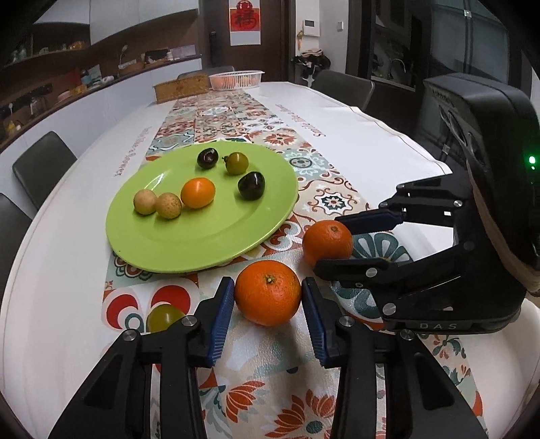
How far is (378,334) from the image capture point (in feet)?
0.229

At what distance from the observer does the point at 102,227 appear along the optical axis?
0.203 metres

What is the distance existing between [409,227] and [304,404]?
8.04 inches

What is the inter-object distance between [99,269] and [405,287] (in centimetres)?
26.1

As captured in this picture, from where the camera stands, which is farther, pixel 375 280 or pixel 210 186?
pixel 210 186

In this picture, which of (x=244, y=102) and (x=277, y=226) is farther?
(x=244, y=102)

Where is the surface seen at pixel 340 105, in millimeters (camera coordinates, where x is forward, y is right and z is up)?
(571, 241, 410)

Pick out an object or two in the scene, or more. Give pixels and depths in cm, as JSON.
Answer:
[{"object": "green tomato", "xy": [164, 318], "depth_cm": 11.4}, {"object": "green plate", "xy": [202, 243], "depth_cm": 16.8}]

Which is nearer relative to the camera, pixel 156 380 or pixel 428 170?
pixel 156 380

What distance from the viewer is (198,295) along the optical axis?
5.90 inches

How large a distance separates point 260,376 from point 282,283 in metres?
0.066

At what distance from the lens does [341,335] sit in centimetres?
7.1

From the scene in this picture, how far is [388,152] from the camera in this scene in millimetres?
328

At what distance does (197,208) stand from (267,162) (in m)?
0.104

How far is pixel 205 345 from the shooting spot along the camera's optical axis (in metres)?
0.067

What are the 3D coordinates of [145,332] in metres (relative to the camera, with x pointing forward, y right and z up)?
(0.126, -0.094, -0.079)

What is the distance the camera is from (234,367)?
114 millimetres

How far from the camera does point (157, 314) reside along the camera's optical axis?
0.115m
